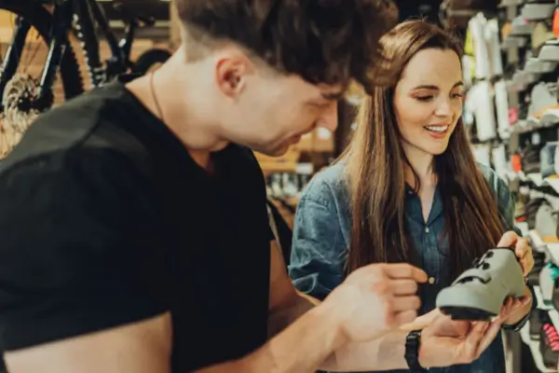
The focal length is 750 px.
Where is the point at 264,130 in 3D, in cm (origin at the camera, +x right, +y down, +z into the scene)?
(-2, -7, 96)

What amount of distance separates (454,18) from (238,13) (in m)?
4.39

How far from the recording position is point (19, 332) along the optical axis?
0.80m

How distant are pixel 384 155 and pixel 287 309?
54cm

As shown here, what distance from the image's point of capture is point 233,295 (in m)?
1.03

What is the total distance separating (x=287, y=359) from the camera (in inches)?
39.6

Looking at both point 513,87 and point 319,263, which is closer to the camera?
point 319,263

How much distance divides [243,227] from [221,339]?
0.56 feet

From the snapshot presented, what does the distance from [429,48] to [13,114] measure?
1467 millimetres

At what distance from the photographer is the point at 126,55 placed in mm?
3537

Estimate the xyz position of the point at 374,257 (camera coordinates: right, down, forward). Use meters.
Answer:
(0.21, 0.16, 1.62)

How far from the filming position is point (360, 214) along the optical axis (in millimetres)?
1633

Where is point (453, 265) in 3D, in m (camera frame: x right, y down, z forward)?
(0.38, 0.17, 1.63)

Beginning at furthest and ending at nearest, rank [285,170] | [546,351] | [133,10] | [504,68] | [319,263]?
1. [285,170]
2. [504,68]
3. [133,10]
4. [546,351]
5. [319,263]

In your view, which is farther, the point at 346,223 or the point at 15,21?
the point at 15,21

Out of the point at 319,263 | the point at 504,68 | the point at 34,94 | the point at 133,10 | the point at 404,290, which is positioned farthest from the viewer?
the point at 504,68

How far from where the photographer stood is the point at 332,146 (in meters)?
5.77

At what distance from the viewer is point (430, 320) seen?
1448mm

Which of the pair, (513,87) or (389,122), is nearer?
(389,122)

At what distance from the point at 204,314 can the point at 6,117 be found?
5.72 feet

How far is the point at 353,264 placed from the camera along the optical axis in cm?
162

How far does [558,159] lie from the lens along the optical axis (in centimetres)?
285

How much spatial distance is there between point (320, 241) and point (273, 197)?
10.3 ft
